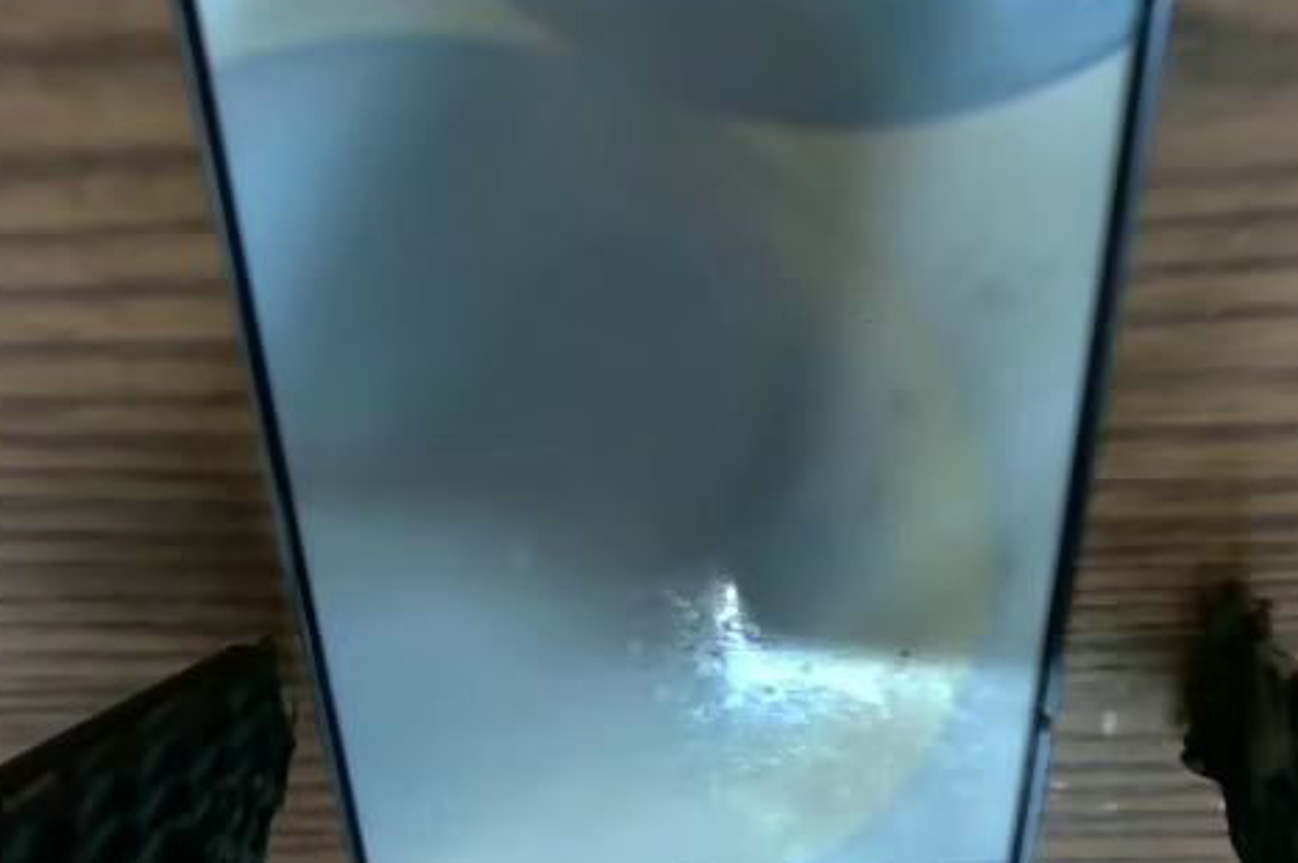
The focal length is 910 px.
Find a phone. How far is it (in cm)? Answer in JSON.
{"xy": [675, 140], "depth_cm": 7.6}
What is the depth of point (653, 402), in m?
0.085
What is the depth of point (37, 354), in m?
0.090
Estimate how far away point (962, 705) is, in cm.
9.8
